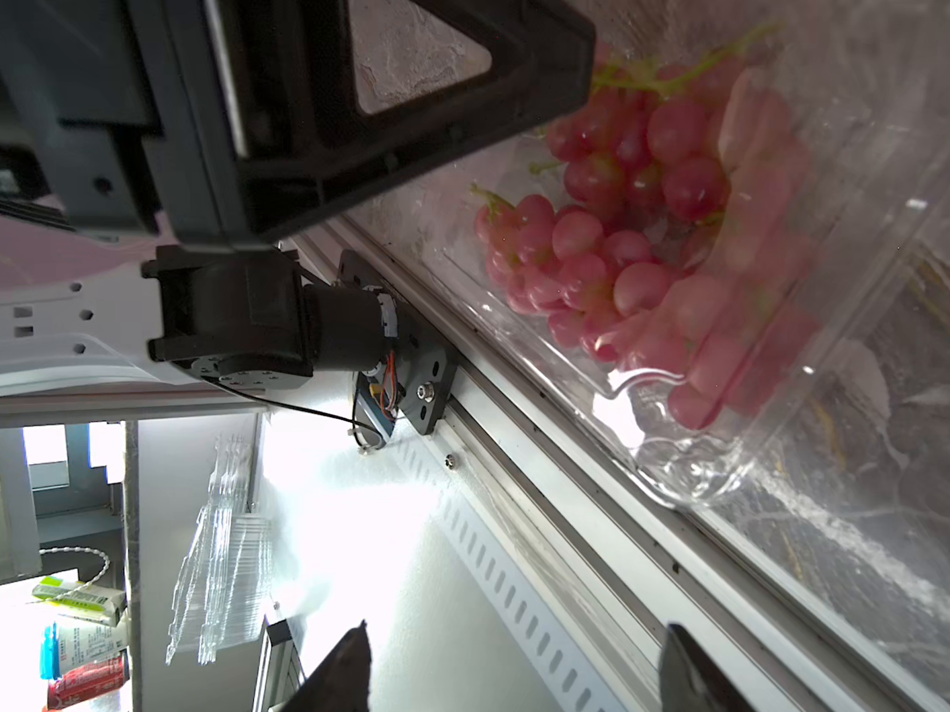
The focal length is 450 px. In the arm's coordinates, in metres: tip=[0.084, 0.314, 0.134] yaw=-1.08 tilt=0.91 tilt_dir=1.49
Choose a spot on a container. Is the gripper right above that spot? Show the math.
Container: at (858, 96)
Where the gripper would land: (745, 527)
Gap right in the image ≈ 0.035 m
Gap up in the image ≈ 0.142 m
Image right, in the arm's axes = (cos(yaw), sin(yaw)) = (cos(-1.08), sin(-1.08)) = (0.471, -0.882)
Image up, in the arm's axes = (-sin(yaw), cos(yaw)) = (0.882, 0.471)
Move = gap right × image right + gap up × image up = 0.035 × (0.471, -0.882) + 0.142 × (0.882, 0.471) = (0.142, 0.036) m
New position = tip + move = (0.084, 0.314) + (0.142, 0.036) = (0.226, 0.350) m
Length of the move = √(0.142² + 0.036²) = 0.146 m
Lined up (within 0.02 m)? 0.146 ≥ 0.02, so no
